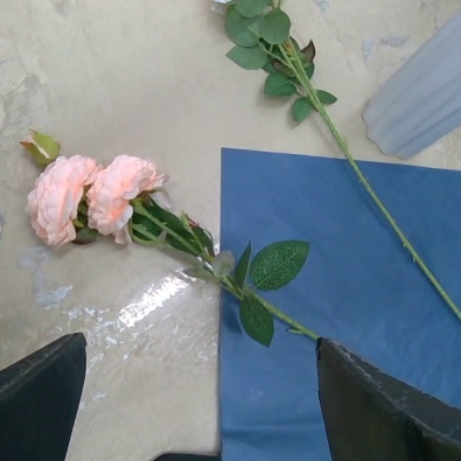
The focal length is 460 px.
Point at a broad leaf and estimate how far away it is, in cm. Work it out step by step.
Position in the image: (278, 263)
Endpoints: (251, 265), (302, 265)
Size in the image = 302 - 251 = 51 px
Real size: about 4.1 cm
Distance = focal length * real size / size in the image = 460 * 4.1 / 51 = 37.0 cm
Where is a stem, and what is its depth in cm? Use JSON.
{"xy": [288, 50], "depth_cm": 46.4}
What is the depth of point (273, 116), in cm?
47.2
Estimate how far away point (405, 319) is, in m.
0.46
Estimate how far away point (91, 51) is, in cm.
44.1
